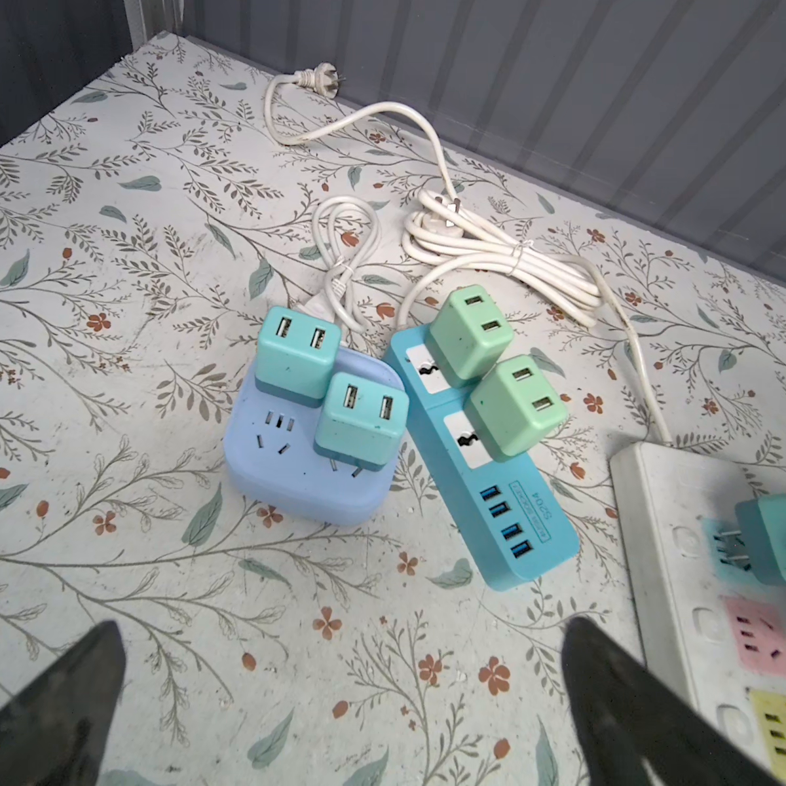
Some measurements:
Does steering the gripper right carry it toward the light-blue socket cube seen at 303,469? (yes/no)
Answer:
no
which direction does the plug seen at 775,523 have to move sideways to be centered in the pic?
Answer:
left
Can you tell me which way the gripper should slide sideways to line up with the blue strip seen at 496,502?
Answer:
right
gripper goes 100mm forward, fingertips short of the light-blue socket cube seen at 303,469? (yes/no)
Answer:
yes
